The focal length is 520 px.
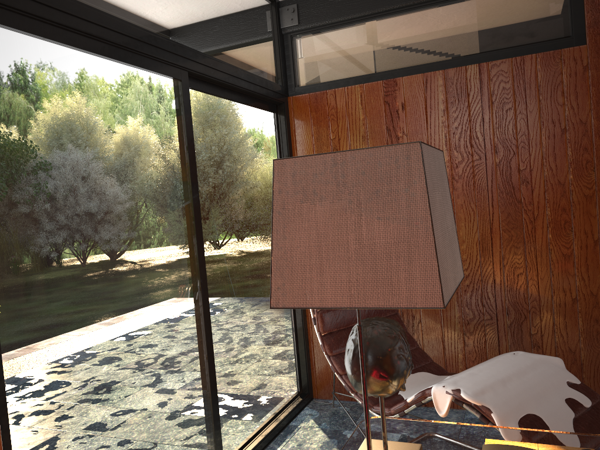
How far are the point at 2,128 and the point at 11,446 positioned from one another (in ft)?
2.94

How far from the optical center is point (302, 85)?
332 cm

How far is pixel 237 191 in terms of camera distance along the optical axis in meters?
2.79

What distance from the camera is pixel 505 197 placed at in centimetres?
287

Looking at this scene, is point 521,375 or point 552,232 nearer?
point 521,375

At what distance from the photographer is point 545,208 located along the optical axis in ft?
9.17

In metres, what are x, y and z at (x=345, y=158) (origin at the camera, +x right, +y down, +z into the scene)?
(0.08, -0.12, 0.91)

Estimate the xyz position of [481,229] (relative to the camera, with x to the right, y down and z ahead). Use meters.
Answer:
(1.02, 0.02, 2.93)

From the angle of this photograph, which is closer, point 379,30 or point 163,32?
point 163,32

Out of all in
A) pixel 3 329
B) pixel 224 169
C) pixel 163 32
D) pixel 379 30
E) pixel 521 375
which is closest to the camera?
pixel 3 329

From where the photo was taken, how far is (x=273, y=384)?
9.96 feet

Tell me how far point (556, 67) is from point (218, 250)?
200 centimetres

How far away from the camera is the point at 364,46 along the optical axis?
10.3 ft

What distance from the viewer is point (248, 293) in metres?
2.83

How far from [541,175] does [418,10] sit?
118cm

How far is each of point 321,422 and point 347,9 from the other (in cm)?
246

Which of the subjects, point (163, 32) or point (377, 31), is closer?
point (163, 32)

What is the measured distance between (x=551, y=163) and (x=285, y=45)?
1.75 metres

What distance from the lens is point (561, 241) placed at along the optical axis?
2.78 metres

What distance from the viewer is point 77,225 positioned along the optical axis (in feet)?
5.63

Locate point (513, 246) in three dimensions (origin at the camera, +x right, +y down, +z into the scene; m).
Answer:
(1.18, 0.12, 2.87)

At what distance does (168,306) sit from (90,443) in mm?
589

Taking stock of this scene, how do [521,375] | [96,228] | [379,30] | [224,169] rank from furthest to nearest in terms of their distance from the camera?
[379,30] > [224,169] > [521,375] > [96,228]
